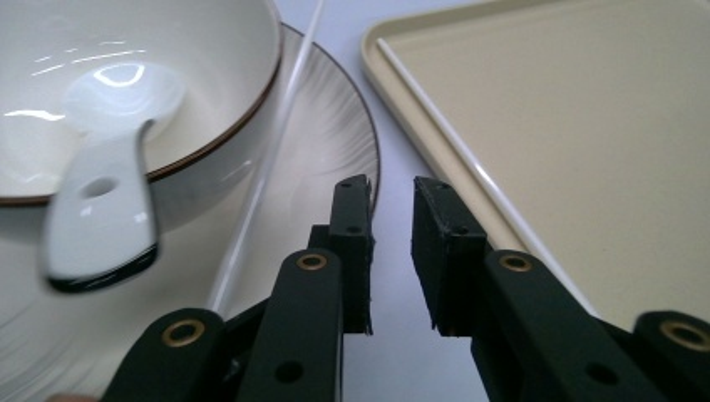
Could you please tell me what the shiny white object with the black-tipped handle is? A spoon
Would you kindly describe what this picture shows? A black two-fingered gripper is held above a pale surface, with a white bowl and spoon on a brown-rimmed plate to the left, a beige tray to the right, and a thin white stick on each side.
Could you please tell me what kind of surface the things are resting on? A plain, pale surface
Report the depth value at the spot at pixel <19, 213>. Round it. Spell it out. eight centimetres
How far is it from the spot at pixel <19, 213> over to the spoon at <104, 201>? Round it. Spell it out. three centimetres
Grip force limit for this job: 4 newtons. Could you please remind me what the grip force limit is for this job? The grip force limit is 4 newtons.
